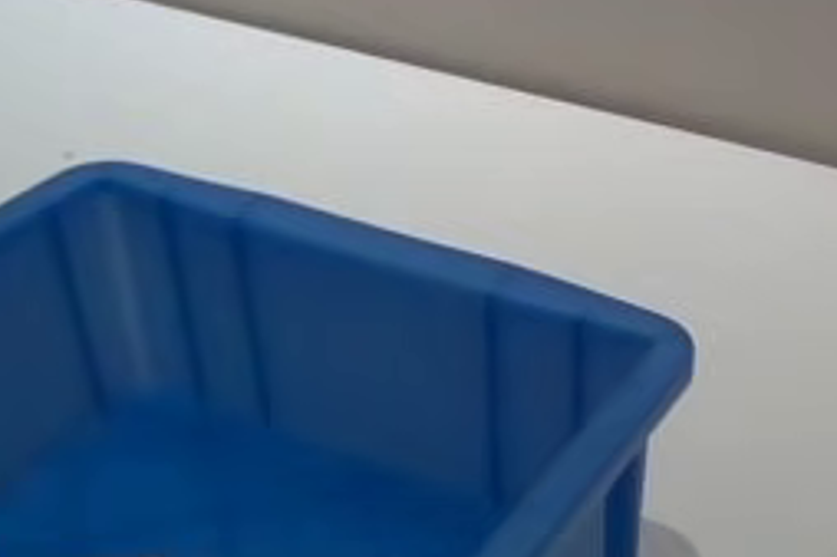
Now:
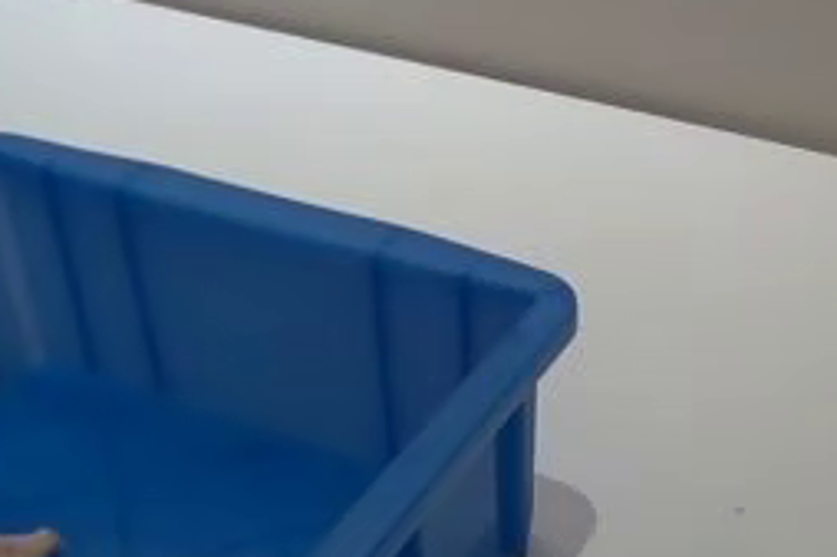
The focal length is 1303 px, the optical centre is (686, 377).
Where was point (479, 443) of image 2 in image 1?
[598, 491]
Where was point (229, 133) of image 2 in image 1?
[331, 161]
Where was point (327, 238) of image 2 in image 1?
[443, 277]
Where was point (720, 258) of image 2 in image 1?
[822, 298]
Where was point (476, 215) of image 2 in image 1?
[576, 249]
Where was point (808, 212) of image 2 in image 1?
out of view
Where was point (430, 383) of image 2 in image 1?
[539, 424]
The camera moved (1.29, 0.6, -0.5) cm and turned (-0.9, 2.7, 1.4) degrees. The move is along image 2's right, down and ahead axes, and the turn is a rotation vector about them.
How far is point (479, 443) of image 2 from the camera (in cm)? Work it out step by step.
Same point in image 1: (598, 491)
Lens distortion: small
With the camera's turn undone = (598, 491) rotated by (0.9, -2.7, -1.4) degrees = (539, 474)
Shift in x = 539 - 479 = 60 px
Pixels from centre = 539 - 686 = -147 px
Depth = (focal length · move right - pixels from centre · move ahead) / shift = (1303 · 1.29 - (-147) · (-0.5)) / 60 = (1680.87 - 73.5) / 60 = 1607.37 / 60 = 26.8 cm
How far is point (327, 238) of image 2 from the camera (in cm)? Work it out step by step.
Same point in image 1: (443, 277)
Lens distortion: small
With the camera's turn undone = (443, 277) rotated by (0.9, -2.7, -1.4) degrees = (376, 262)
Shift in x = 376 - 327 = 49 px
Pixels from centre = 376 - 686 = -310 px
Depth = (focal length · move right - pixels from centre · move ahead) / shift = (1303 · 1.29 - (-310) · (-0.5)) / 49 = (1680.87 - 155) / 49 = 1525.87 / 49 = 31.1 cm
